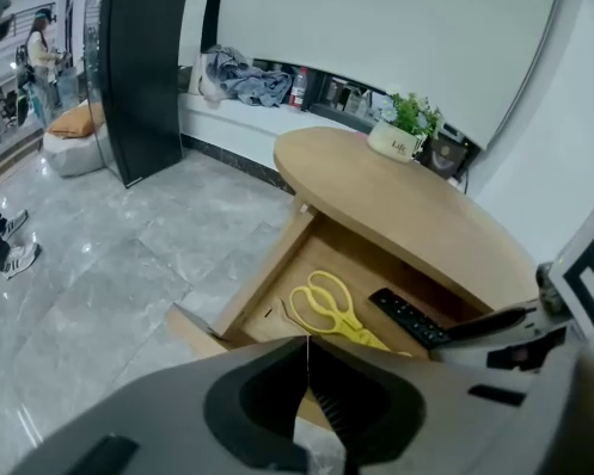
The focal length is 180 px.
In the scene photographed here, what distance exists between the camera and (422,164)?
72.6cm

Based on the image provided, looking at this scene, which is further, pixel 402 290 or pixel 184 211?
pixel 184 211

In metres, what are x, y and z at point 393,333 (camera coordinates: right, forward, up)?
(0.140, 0.221, -0.139)

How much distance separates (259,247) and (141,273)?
0.443m

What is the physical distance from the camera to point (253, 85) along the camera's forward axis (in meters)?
0.758

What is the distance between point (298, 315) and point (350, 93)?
48.61 inches

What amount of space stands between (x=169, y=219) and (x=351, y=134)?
77.8 centimetres

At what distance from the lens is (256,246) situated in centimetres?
70.5

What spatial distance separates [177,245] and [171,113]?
2.495 feet

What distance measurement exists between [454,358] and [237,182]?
1.067m

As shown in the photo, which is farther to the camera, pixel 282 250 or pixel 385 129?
pixel 385 129

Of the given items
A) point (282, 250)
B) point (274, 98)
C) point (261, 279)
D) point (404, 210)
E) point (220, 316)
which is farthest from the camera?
point (274, 98)

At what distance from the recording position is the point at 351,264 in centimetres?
28.5

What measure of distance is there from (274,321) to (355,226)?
0.495 ft

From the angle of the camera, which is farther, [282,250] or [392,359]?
[282,250]

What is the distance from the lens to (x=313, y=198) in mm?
208

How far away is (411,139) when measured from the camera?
1.230 ft

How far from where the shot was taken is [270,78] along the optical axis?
817 millimetres

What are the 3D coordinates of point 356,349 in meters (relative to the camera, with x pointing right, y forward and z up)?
(0.032, 0.084, -0.060)

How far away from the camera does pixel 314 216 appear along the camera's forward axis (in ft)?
0.809

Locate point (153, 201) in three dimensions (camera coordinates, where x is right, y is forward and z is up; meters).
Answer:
(-0.689, 0.739, 0.180)

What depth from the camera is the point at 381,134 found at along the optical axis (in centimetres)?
39.1

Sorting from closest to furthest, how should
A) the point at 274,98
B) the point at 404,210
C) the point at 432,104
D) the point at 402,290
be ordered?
the point at 404,210, the point at 402,290, the point at 432,104, the point at 274,98
